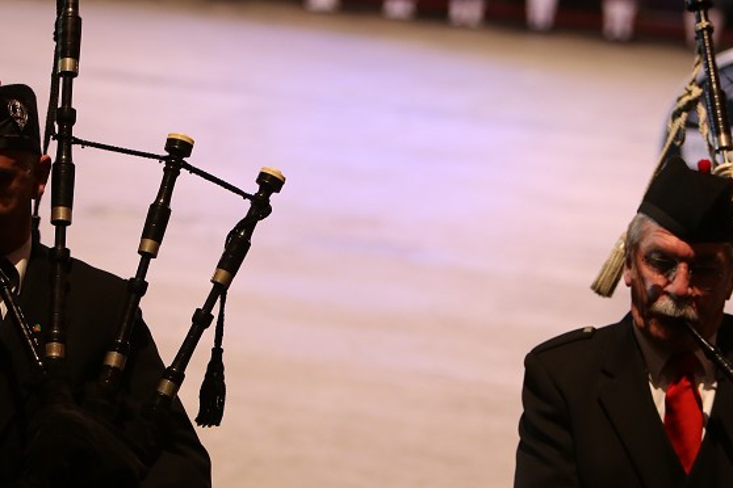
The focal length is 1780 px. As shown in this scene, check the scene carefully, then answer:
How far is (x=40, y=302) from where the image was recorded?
8.99 feet

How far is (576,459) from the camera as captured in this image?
9.26 feet

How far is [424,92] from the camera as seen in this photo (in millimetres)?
14372

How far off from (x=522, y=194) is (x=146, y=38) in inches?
242

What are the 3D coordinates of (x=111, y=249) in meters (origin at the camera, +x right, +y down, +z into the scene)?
(-1.20, 0.03, 8.38)

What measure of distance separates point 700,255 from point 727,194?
0.34 ft

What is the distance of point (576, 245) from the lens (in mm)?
9391

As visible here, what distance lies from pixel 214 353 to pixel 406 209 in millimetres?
6962

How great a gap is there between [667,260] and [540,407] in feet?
1.04

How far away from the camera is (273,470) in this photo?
19.2 feet

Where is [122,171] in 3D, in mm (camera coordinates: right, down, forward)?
(-1417, -423, 10399)

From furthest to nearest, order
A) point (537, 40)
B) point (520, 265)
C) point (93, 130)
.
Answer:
point (537, 40)
point (93, 130)
point (520, 265)

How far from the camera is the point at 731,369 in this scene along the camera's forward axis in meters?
2.77

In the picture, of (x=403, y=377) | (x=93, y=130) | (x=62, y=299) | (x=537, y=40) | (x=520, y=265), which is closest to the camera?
(x=62, y=299)

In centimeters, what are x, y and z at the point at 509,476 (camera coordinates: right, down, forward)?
(48, 79, 604)

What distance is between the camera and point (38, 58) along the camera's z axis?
13772 mm

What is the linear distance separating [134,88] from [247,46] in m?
3.41

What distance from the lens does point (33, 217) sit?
2.83m

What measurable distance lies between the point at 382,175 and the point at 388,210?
996mm

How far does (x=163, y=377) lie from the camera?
2701 millimetres

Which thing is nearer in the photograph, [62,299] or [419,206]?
[62,299]

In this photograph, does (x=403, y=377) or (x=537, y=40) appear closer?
(x=403, y=377)

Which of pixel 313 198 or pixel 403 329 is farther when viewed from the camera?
pixel 313 198
